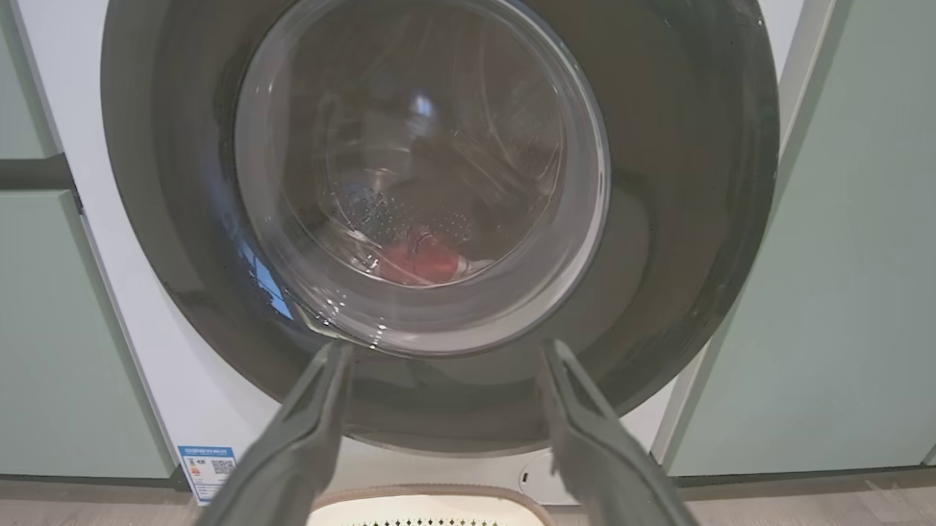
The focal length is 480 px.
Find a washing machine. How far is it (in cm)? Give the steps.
Pixel: (418, 161)
Edges: (89, 234), (761, 234)
Size in the image = 761 - 89 = 672 px
Real size ≈ 55.3 cm
Depth = focal length * real size / size in the image = 480 * 55.3 / 672 = 39.5 cm
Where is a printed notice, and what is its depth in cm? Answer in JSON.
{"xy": [210, 462], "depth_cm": 59.9}
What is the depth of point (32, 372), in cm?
51.9
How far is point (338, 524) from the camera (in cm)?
54.0
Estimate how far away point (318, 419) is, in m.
0.088
